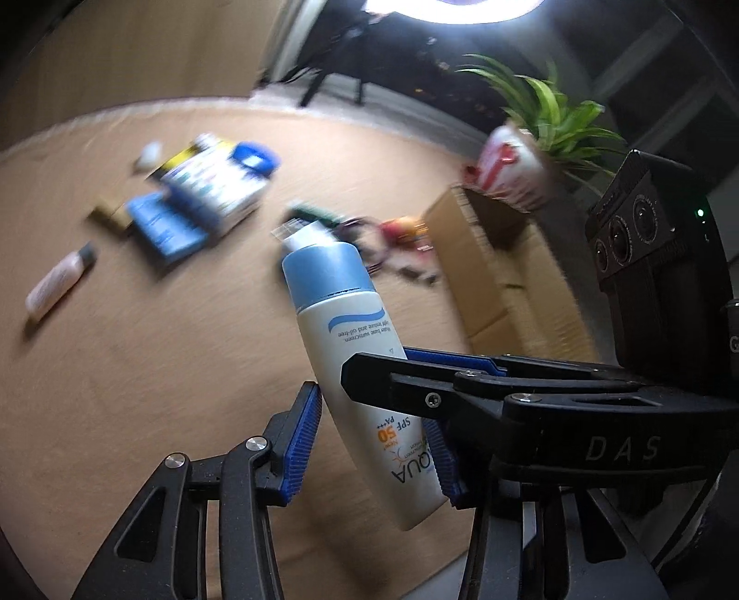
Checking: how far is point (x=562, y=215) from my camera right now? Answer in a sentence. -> From the viewpoint of this photo, point (x=562, y=215) is 78.3 cm away.
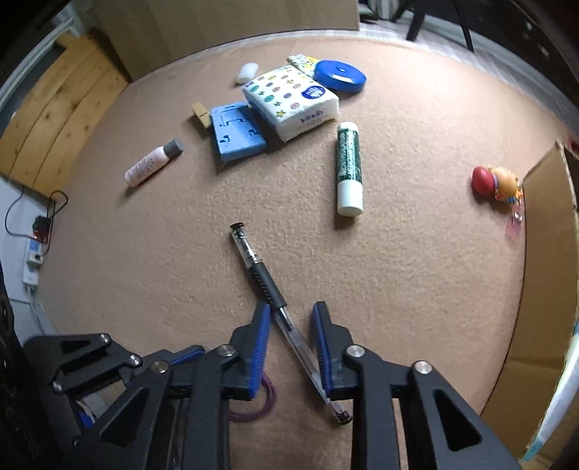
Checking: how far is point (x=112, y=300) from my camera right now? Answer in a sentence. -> From the viewpoint of this photo, point (x=112, y=300) is 16.0 cm away.
